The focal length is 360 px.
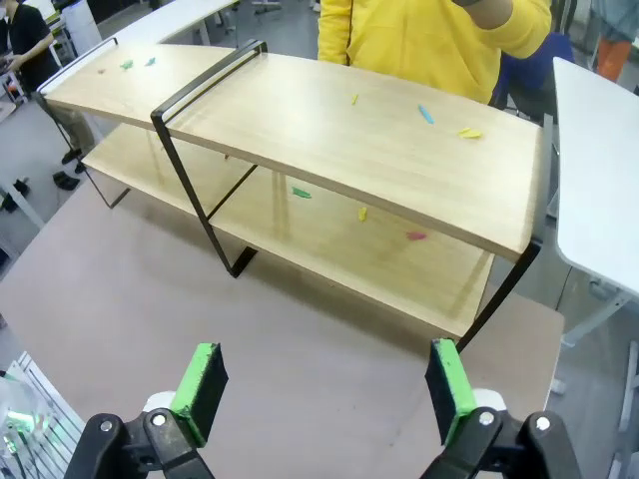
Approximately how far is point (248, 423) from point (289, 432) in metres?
0.066

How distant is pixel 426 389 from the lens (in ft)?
1.699

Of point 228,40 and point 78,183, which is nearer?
point 78,183

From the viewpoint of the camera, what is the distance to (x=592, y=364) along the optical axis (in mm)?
1224

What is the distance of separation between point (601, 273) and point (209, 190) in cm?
79.8

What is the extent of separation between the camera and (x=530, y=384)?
497 millimetres

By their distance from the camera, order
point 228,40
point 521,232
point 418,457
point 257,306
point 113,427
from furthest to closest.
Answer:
point 228,40, point 257,306, point 418,457, point 521,232, point 113,427

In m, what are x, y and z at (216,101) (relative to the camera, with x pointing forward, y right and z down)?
(0.399, -0.124, -0.174)

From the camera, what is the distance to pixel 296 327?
0.595 m

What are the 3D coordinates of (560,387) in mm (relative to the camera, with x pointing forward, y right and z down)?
(1195, 1009, 593)

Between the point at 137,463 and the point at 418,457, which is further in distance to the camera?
the point at 418,457

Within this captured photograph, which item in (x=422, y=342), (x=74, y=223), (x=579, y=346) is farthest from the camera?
(x=579, y=346)

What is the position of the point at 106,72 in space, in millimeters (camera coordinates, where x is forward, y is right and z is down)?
(515, -382, -311)

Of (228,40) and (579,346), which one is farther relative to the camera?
(228,40)

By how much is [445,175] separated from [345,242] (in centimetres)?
20.8

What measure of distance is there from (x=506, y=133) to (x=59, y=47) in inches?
204.98

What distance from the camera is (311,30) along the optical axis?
3.042 meters

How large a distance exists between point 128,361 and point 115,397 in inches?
2.86

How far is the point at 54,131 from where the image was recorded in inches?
102.34

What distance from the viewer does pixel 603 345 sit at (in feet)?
4.133

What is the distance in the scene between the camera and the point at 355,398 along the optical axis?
0.521m

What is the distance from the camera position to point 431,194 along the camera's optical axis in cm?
29.5

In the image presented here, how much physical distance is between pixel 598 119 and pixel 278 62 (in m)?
1.126
